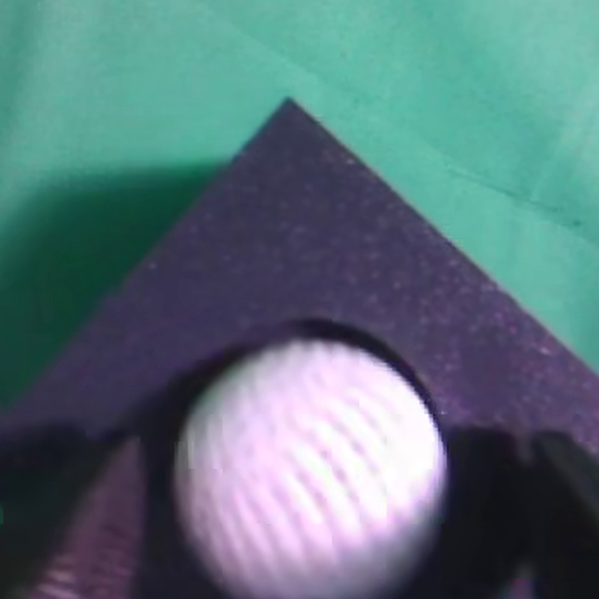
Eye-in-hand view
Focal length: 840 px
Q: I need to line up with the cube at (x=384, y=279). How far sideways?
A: 0.009 metres right.
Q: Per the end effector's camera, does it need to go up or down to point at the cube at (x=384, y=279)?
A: Up.
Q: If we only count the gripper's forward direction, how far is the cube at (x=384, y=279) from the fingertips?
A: 0.016 metres.
